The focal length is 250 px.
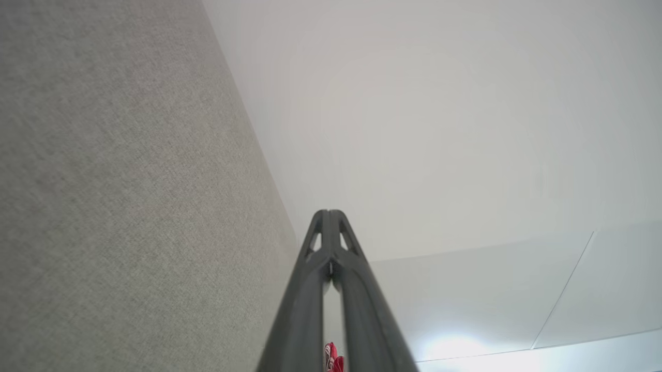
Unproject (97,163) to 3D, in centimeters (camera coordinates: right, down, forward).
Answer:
(-13.4, -0.9, 14.2)

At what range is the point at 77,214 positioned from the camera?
0.129 m

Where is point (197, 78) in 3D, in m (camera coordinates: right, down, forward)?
(-0.129, -0.098, 0.244)

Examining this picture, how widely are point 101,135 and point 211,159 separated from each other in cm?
9.6

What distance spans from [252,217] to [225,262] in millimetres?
65

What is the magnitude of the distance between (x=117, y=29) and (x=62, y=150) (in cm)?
9.9

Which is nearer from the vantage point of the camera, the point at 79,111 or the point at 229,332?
the point at 79,111

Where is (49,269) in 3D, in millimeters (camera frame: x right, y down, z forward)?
(-134, 44, 114)

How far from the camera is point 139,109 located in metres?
0.175

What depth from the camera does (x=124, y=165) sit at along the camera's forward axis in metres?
0.158

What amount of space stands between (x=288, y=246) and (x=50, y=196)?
0.288 metres

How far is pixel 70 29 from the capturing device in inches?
5.40

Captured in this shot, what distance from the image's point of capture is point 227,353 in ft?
0.708

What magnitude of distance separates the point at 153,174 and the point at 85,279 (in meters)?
0.075

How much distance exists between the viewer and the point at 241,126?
312 mm

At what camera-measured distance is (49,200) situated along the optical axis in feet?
0.385

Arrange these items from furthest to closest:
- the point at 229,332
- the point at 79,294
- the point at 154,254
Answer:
the point at 229,332 > the point at 154,254 > the point at 79,294

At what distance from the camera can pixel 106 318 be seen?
13.3cm

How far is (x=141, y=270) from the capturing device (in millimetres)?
157

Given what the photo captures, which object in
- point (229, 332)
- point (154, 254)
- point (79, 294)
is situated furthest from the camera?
point (229, 332)

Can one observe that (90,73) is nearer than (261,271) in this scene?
Yes

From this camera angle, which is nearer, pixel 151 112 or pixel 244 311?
pixel 151 112

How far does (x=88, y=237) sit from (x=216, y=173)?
0.387 ft
